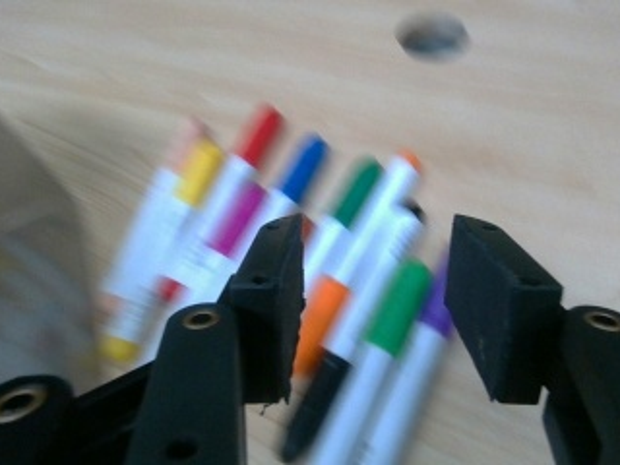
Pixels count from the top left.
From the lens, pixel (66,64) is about 36.7 centimeters away.
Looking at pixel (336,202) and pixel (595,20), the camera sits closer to pixel (336,202).
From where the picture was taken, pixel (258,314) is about 7.6 centimeters away.
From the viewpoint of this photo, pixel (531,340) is 6.9 centimeters away.
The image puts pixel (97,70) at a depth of 35.5 centimeters.
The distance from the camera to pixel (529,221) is 21.3 centimeters.
